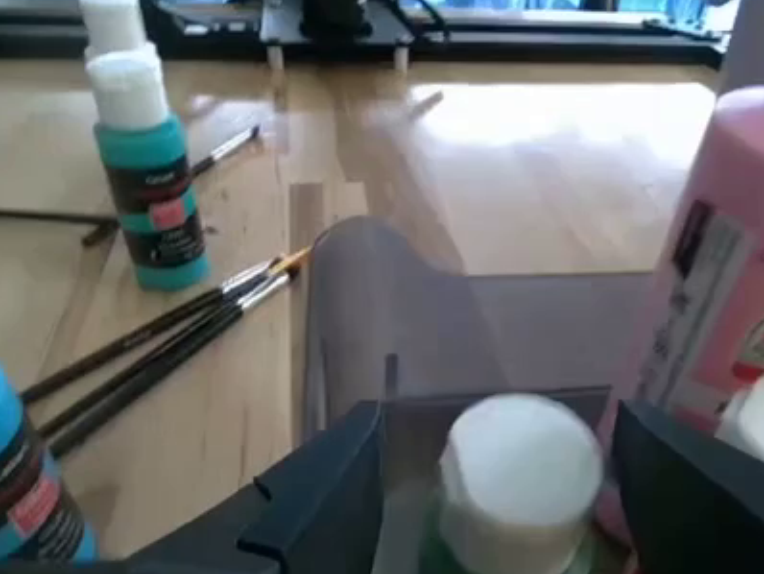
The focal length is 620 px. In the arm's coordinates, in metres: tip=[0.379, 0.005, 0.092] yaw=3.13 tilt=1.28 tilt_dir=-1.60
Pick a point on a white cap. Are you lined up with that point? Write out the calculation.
White cap: at (509, 511)
Spot straight below the gripper: (506, 450)
Gap right in the image ≈ 0.000 m
Gap up in the image ≈ -0.013 m
Image right, in the arm's axes = (cos(yaw), sin(yaw)) = (cos(3.13), sin(3.13)) = (-1.000, 0.012)
Image up, in the arm's axes = (-sin(yaw), cos(yaw)) = (-0.012, -1.000)
Move = gap right × image right + gap up × image up = 0.000 × (-1.000, 0.012) + (-0.013) × (-0.012, -1.000) = (0.000, 0.013) m
Goal = tip + move = (0.379, 0.005) + (0.000, 0.013) = (0.379, 0.018) m
Length of the move = √(0.000² + 0.013²) = 0.013 m
Lined up (within 0.02 m)? 0.013 < 0.02, so yes
